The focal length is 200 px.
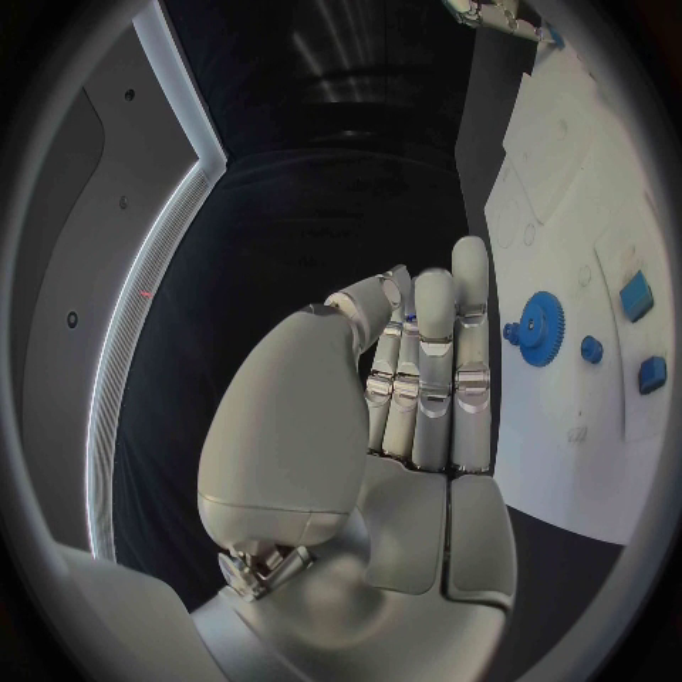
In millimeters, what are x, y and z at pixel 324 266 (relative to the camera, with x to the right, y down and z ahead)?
(-69, -218, 674)

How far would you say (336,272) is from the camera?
2.160ft

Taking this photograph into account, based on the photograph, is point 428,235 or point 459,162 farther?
point 428,235

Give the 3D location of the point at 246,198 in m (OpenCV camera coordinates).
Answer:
(-0.562, -0.666, 0.923)

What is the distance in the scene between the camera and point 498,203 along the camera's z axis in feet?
0.747

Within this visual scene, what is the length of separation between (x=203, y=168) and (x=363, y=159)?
1195 millimetres

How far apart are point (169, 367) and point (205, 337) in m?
0.262

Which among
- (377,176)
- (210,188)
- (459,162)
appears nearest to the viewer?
(459,162)

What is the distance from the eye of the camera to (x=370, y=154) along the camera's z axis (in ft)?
2.719

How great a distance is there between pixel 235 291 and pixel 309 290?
0.343 meters

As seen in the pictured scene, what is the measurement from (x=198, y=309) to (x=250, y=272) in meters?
0.313

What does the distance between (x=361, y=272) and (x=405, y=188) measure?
1.344ft

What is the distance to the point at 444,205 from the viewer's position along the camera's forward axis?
0.664m

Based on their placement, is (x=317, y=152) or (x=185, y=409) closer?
(x=185, y=409)

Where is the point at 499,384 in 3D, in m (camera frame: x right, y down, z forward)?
(0.214, 0.046, 0.216)

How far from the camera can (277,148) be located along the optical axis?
1.022 metres

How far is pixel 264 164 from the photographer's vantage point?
1.001 metres

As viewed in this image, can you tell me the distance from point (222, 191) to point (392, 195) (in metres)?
1.148

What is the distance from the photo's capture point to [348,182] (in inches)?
30.85

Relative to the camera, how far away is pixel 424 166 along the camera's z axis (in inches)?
29.45

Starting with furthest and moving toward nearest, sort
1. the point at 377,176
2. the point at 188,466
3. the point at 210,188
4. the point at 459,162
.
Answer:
the point at 210,188 → the point at 377,176 → the point at 188,466 → the point at 459,162

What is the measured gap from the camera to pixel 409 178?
2.410 ft

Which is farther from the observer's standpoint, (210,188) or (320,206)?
(210,188)
